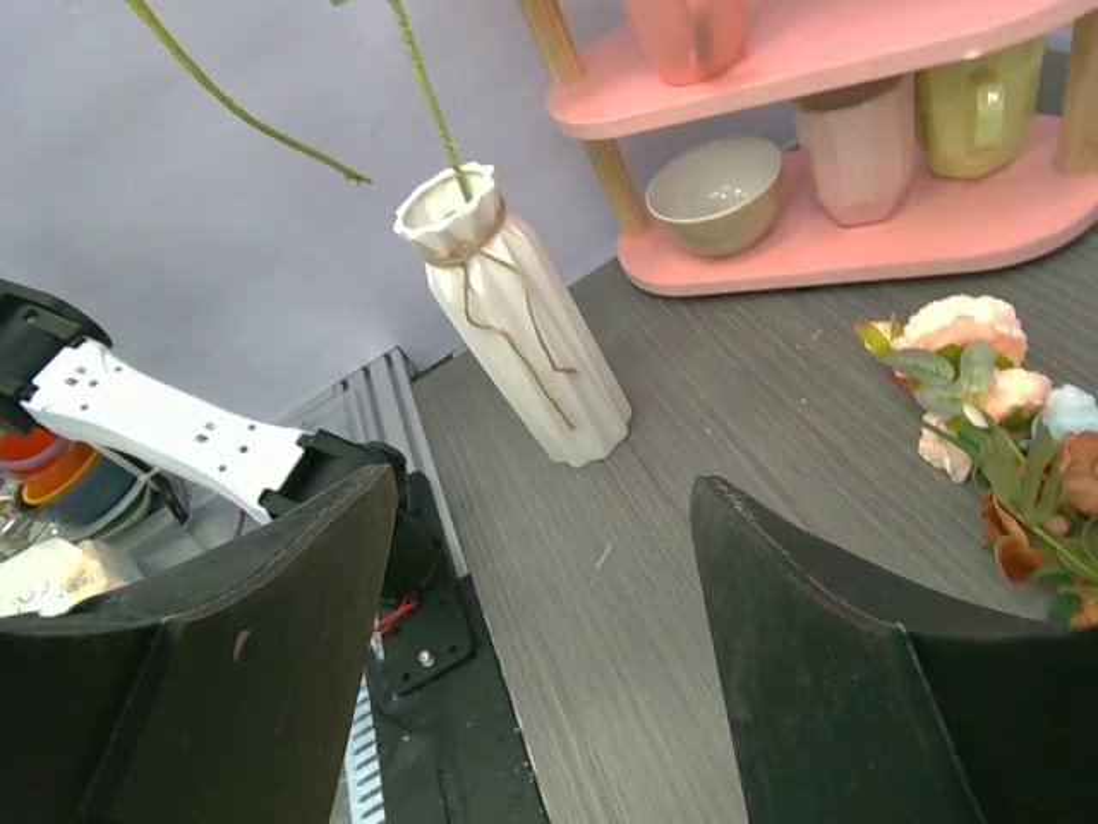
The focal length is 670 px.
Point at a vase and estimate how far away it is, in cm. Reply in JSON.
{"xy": [493, 282], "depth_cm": 41.7}
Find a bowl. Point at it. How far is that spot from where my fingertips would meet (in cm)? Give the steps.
Where the fingertips would meet: at (539, 492), depth ≈ 14.9 cm
Bowl: at (714, 196), depth ≈ 59.9 cm
Ahead = object depth - fingertip depth = 59.9 - 14.9 = 45.0 cm
Right of the fingertips ≈ 14.8 cm
Down from the fingertips ≈ -21.0 cm
Distance = sqrt(ahead^2 + right^2 + down^2) = sqrt(45.0^2 + 14.8^2 + (-21.0)^2) = 51.8 cm
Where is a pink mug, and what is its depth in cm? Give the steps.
Position in the image: (692, 42)
Edge pixels: (639, 42), (745, 42)
Apparent size = 745 - 639 = 106 px
Real size ≈ 7.3 cm
Depth = focal length * real size / apparent size = 670 * 7.3 / 106 = 46.1 cm
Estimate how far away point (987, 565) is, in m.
0.373
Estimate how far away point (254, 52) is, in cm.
56.7
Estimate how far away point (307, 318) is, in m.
0.729
